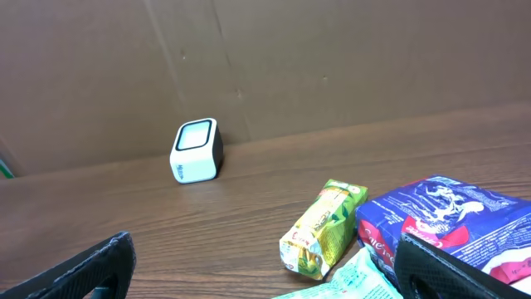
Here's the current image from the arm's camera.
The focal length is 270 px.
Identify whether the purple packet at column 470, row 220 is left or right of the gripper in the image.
Right.
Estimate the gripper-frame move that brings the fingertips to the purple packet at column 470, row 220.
15.9 cm right; 6.5 cm down; 9.3 cm forward.
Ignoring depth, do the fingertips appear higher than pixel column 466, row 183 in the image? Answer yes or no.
No.
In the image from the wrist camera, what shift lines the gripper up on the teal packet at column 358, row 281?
8.6 cm right; 13.8 cm down.
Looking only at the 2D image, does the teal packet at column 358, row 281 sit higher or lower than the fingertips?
Lower.
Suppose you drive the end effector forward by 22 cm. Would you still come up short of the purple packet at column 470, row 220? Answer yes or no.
No.
